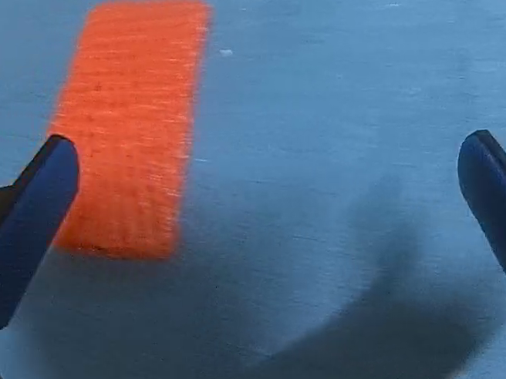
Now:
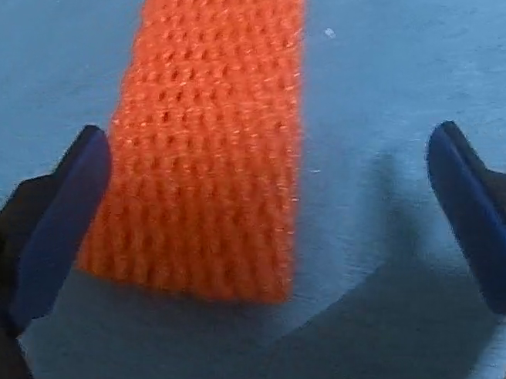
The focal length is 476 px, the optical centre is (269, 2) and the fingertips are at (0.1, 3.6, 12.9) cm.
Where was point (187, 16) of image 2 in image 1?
[111, 41]
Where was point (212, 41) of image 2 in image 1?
[127, 60]
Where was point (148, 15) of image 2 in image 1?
[82, 40]
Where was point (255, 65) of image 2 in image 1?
[158, 78]
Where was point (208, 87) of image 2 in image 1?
[122, 96]
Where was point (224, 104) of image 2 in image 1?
[131, 108]
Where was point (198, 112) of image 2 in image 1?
[113, 114]
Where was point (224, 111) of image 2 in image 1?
[132, 113]
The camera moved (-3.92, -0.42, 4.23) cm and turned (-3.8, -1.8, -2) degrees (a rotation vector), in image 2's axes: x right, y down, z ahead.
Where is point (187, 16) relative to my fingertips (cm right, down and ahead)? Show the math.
In image 1: (111, 41)
Lens distortion: too large to triangulate
Depth ≈ 19.0 cm
Right of the camera = (x - centre x) * depth / focal length = (187 - 269) * 19.0 / 476 = -3.3 cm
Down from the camera = (y - centre y) * depth / focal length = (16 - 2) * 19.0 / 476 = 0.6 cm
Offset = (right, down, depth) - fingertips = (-3.3, 0.6, 19.0) - (0.1, 3.6, 12.9) = (-3.4, -3.0, 6.1) cm
Between the fingers? no
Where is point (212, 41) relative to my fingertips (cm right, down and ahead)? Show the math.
In image 1: (127, 60)
Lens distortion: too large to triangulate
Depth ≈ 17.7 cm
Right of the camera = (x - centre x) * depth / focal length = (212 - 269) * 17.7 / 476 = -2.1 cm
Down from the camera = (y - centre y) * depth / focal length = (41 - 2) * 17.7 / 476 = 1.5 cm
Offset = (right, down, depth) - fingertips = (-2.1, 1.5, 17.7) - (0.1, 3.6, 12.9) = (-2.2, -2.1, 4.8) cm
Between the fingers? no
